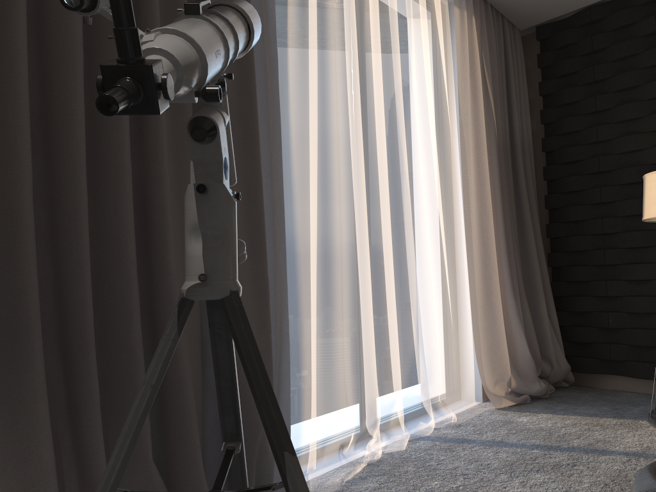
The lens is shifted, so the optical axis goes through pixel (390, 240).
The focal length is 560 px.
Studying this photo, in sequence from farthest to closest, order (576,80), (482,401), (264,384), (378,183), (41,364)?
(576,80) > (482,401) > (378,183) > (41,364) > (264,384)

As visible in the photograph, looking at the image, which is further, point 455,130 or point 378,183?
point 455,130

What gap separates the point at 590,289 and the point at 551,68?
60.5 inches

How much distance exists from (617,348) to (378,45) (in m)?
2.35

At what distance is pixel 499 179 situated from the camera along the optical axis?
3.37 meters

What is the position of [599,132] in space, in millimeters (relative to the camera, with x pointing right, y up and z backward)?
(1351, 695, -3624)

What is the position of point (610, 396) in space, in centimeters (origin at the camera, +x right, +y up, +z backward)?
(133, -95, -340)

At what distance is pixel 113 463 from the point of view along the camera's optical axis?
2.88 feet

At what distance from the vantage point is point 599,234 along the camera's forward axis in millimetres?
3648

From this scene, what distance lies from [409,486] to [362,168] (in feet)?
4.12

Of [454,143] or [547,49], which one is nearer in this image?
[454,143]

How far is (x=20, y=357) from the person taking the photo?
3.98 ft

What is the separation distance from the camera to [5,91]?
4.11 ft

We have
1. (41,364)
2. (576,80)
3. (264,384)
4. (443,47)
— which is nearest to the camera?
(264,384)

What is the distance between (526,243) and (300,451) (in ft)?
7.08

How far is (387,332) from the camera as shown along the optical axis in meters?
2.48

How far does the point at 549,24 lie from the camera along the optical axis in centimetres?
391

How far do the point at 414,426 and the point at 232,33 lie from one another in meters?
2.15

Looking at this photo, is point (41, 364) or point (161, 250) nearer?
point (41, 364)

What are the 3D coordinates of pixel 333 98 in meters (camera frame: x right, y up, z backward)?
(-0.23, 0.58, -2.29)

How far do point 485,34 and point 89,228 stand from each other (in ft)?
9.09

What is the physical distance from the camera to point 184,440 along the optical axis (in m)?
1.44

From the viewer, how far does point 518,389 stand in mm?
3308
